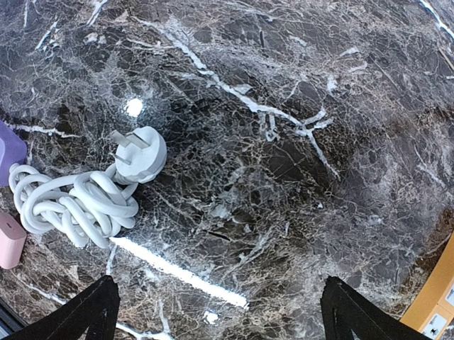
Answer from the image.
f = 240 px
Depth of the purple power strip from the viewer (centimetres)? 16.9 cm
I'm the arm. In my wrist camera, how far is the white plug at pixel (140, 155) above or below where I'm pointing (centimetres)? 3.5 cm up
Estimate how far the white plug at pixel (140, 155) sits to the left or right of the gripper tips. [centimetres] 4.8 cm to the left
Please state the horizontal and vertical adjustment that aligns the gripper's axis with the purple power strip. [centimetres] 19.4 cm to the left, then 3.3 cm up
how far do the fingers have to go forward to get to the white plug at pixel (140, 155)
[centimetres] 6.8 cm
